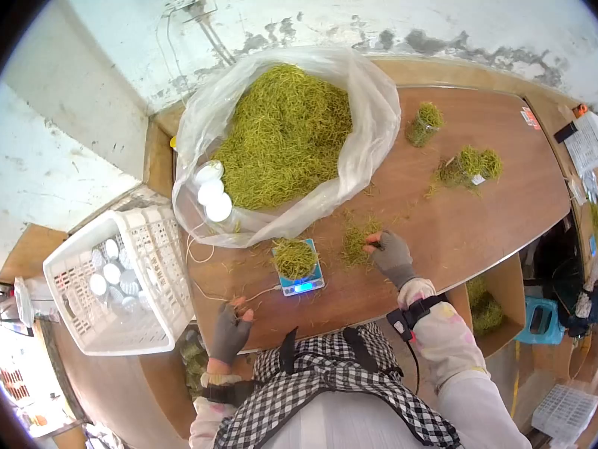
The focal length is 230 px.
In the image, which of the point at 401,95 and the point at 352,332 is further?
the point at 401,95

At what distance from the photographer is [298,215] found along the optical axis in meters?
0.511

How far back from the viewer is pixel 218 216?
61.5 cm

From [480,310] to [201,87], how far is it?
1.781 meters

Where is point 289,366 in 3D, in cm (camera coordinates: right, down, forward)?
(-2.1, 24.2, 33.9)

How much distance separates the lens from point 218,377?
33.2cm

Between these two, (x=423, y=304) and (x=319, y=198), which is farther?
(x=319, y=198)

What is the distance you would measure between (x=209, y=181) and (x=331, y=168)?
1.108ft

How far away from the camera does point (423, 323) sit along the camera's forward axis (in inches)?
13.53

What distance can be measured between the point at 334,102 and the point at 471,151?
0.414m

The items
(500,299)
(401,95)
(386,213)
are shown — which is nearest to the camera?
(386,213)

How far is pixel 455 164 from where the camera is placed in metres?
0.520

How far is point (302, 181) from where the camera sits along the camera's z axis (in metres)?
0.604

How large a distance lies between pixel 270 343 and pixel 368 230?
0.397m

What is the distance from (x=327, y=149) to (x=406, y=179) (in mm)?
249

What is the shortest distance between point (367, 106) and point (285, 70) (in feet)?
0.787

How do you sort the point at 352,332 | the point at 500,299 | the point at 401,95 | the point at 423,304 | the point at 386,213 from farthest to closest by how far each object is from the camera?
the point at 500,299
the point at 401,95
the point at 386,213
the point at 352,332
the point at 423,304

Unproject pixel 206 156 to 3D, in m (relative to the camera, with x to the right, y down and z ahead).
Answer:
(-0.289, -0.211, 0.649)

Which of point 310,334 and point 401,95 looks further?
point 401,95

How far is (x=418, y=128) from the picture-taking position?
56.3cm

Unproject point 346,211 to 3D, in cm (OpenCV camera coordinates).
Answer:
(12.6, -3.5, 60.4)

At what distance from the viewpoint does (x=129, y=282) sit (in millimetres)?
706

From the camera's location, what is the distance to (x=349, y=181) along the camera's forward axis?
0.528 m
